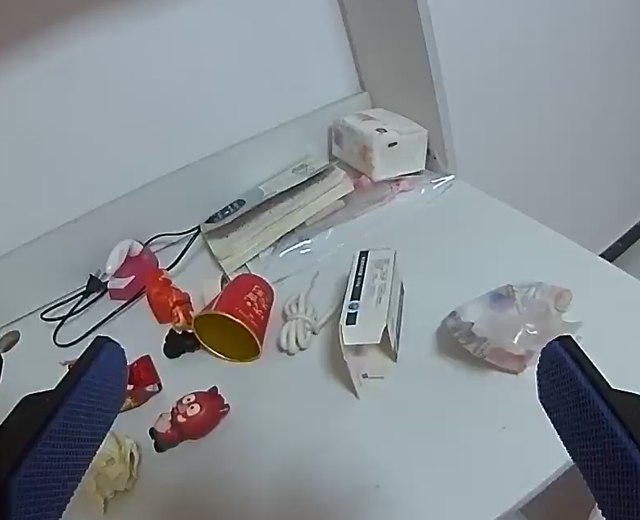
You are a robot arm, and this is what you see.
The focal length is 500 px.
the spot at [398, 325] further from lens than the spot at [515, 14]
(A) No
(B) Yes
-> A
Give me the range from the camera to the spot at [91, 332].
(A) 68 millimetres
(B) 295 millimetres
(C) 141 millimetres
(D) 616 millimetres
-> D
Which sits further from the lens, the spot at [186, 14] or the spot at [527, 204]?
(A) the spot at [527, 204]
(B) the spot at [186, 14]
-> A
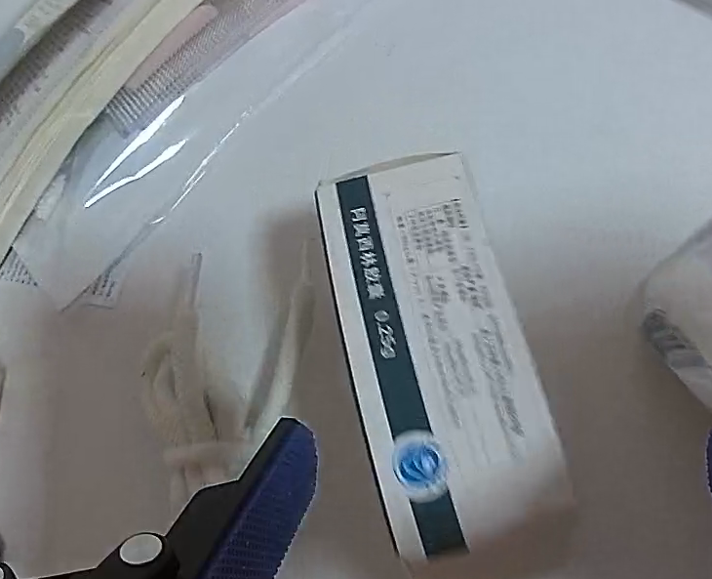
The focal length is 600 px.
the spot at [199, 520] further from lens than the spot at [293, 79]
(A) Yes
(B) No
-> B
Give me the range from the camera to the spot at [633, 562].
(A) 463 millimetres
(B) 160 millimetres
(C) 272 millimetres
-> B
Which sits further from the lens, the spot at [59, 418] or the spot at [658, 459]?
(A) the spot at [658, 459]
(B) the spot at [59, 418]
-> B
